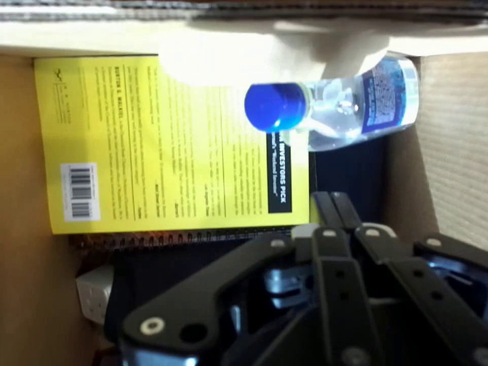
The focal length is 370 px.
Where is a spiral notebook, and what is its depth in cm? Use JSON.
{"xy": [172, 238], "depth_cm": 33.4}
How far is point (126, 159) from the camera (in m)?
0.30
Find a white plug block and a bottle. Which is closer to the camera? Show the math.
White plug block: pixel (94, 294), depth ~ 33.4 cm
Bottle: pixel (340, 114), depth ~ 21.9 cm
Comparison: 21.9 < 33.4
Answer: bottle
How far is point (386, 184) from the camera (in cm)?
37.7
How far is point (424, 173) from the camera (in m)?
0.32
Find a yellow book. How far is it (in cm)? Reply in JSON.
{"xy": [142, 152], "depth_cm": 29.6}
